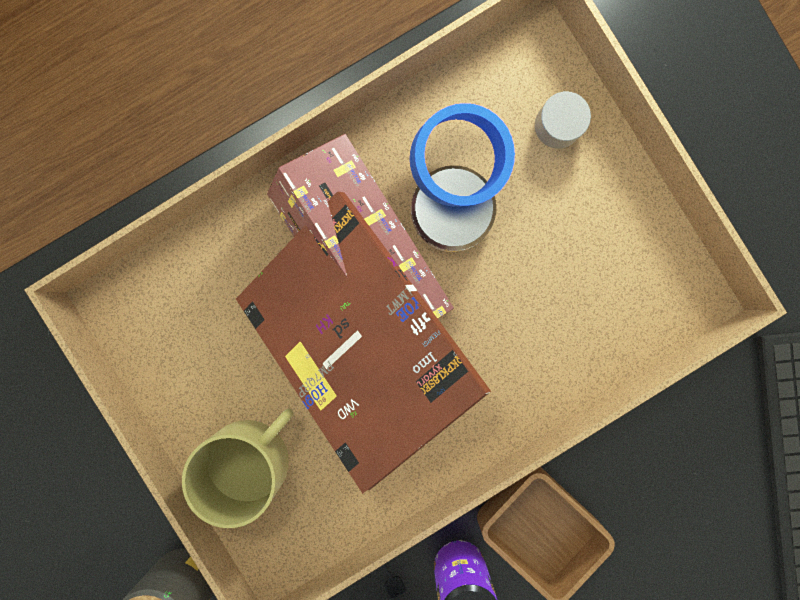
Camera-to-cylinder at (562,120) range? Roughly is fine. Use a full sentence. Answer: The distance between the lens and the cylinder at (562,120) is 77 centimeters.
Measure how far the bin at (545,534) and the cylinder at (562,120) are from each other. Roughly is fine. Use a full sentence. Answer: Between the bin at (545,534) and the cylinder at (562,120), the distance is 42 centimeters.
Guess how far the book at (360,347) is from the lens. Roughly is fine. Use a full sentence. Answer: From the lens, the book at (360,347) is about 71 centimeters away.
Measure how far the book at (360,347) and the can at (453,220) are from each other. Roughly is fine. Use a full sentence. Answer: The book at (360,347) and the can at (453,220) sit about 16 centimeters from each other.
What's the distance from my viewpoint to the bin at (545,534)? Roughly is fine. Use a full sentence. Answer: From the viewpoint of this photo, the bin at (545,534) is 81 centimeters away.
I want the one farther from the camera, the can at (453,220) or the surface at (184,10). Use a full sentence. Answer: Looking at the can at (453,220) and the surface at (184,10), the one further back is the surface at (184,10).
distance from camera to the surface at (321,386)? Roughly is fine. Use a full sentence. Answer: The camera sees the surface at (321,386) at a depth of 73 centimeters.
